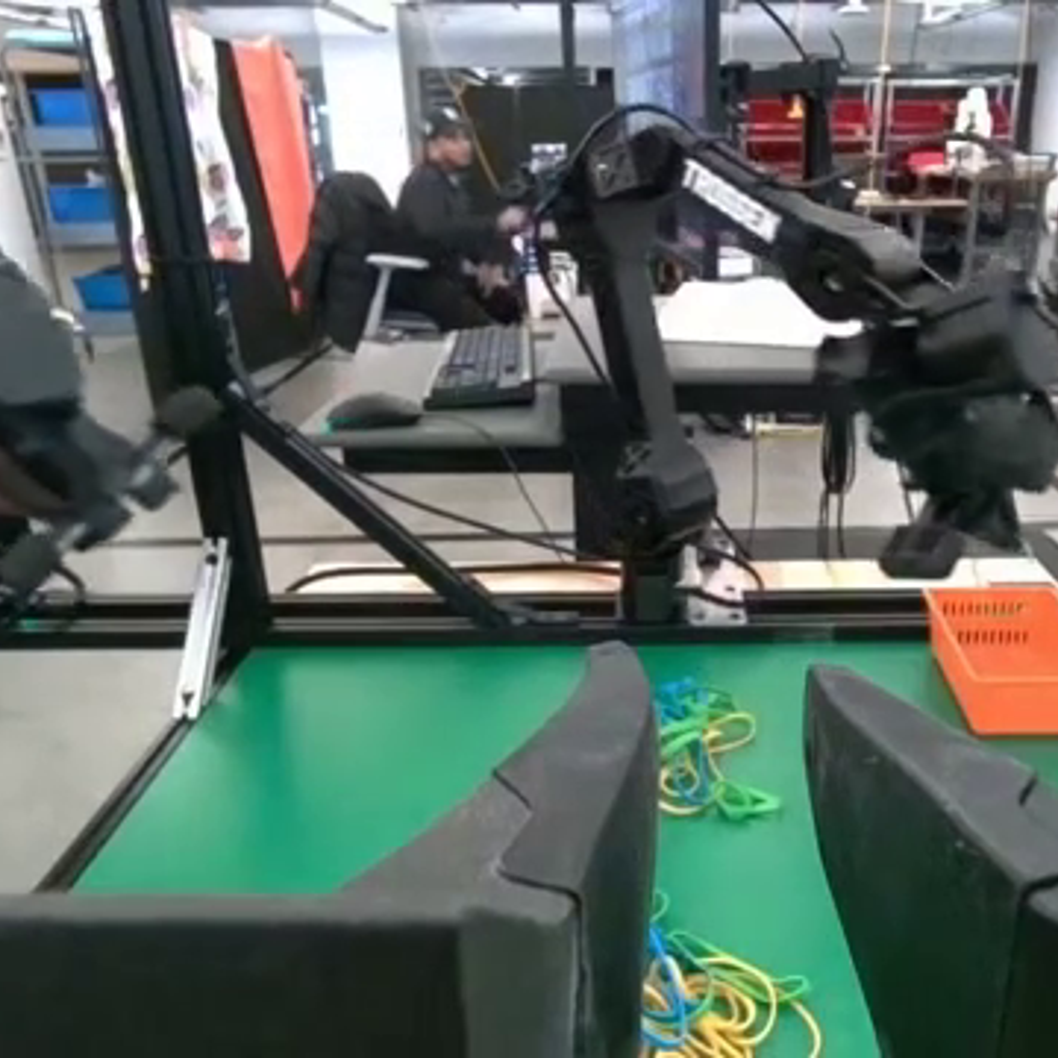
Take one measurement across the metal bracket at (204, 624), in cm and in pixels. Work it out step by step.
Real size ≈ 14.8 cm
Edge pixels: (188, 717), (221, 538)
Apparent size = √((221 − 188)² + (717 − 538)²) = 182 px
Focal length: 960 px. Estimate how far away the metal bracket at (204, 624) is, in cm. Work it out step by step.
Depth = focal length × real size ÷ apparent size = 960 × 14.8 ÷ 182 = 78.1 cm
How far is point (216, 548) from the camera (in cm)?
78.9
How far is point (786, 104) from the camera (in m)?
1.995
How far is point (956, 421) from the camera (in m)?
0.614
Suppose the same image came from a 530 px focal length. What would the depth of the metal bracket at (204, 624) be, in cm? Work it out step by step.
Depth = focal length × real size ÷ apparent size = 530 × 14.8 ÷ 182 = 43.1 cm
